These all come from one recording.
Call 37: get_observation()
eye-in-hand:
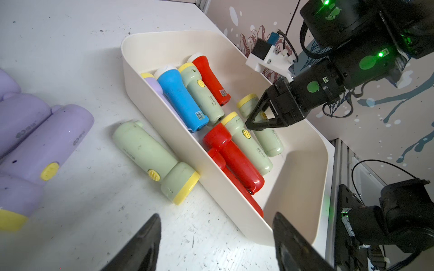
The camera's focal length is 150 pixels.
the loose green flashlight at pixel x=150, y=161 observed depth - 19 cm
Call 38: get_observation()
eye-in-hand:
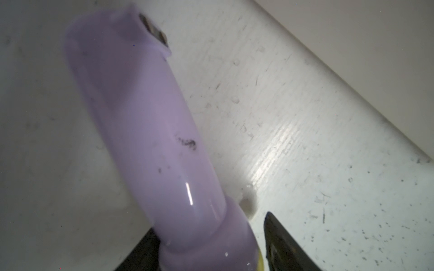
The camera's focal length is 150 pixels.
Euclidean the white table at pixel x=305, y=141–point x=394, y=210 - 10 cm
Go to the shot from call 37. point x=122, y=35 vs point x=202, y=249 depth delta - 13 cm
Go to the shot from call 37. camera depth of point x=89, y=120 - 19 cm
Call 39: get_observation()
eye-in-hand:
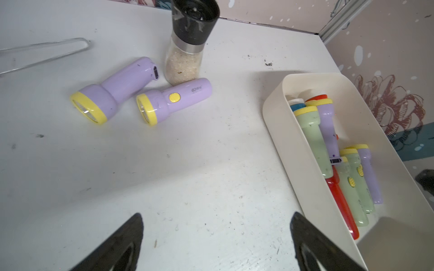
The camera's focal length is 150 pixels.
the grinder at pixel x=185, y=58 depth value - 23 cm
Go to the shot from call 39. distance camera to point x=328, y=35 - 62 cm
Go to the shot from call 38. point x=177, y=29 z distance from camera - 8 cm
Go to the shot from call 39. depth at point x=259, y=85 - 37 cm
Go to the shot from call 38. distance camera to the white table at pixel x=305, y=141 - 10 cm
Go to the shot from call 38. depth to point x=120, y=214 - 9 cm
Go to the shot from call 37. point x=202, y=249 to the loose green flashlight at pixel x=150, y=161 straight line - 13 cm
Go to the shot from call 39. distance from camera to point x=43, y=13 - 25 cm
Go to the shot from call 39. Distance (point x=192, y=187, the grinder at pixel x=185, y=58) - 19 cm
